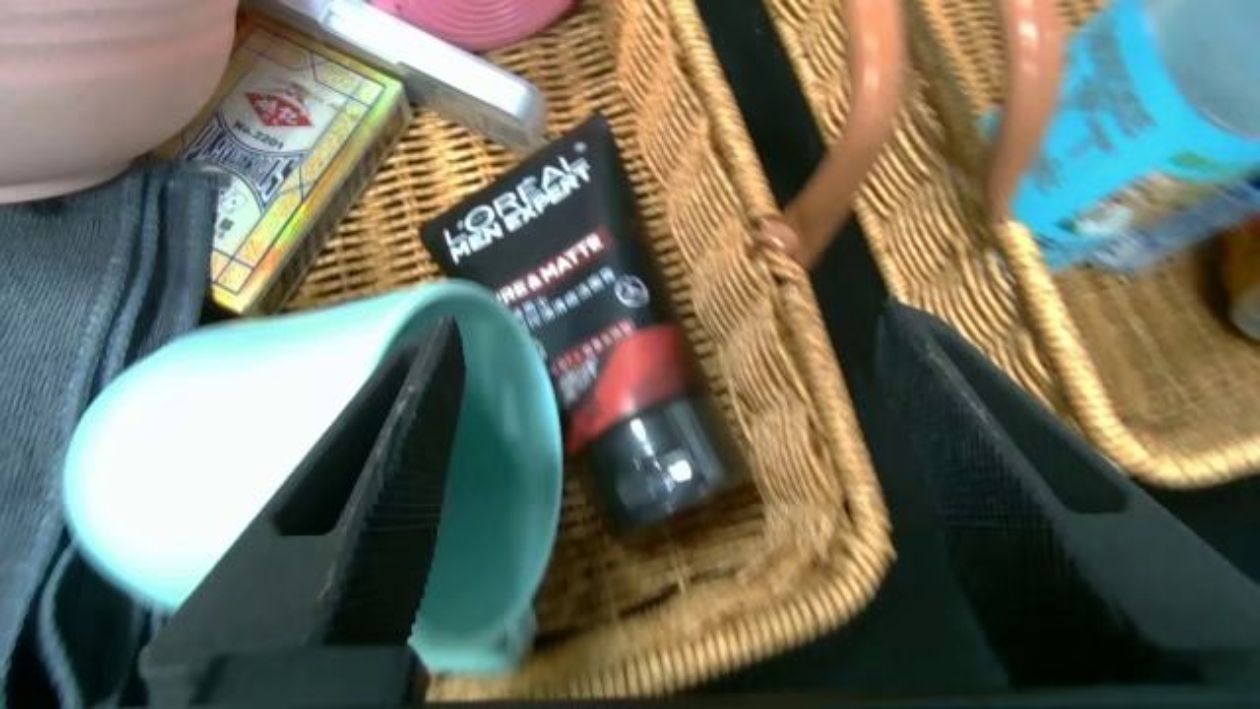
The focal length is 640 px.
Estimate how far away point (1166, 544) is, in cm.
7.2
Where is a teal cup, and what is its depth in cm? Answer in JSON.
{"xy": [164, 491], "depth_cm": 11.1}
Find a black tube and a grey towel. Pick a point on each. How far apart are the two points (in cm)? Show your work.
Black tube: at (540, 239), depth ~ 20.3 cm
Grey towel: at (103, 247), depth ~ 18.0 cm
Gap across the image ~ 12.3 cm
Depth gap = 20.3 - 18.0 = 2.3 cm
Straight-line distance = sqrt(gap across the image**2 + depth gap**2) = sqrt(12.3**2 + 2.3**2) = 12.5 cm
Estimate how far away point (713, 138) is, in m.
0.196
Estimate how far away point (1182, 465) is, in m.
0.180
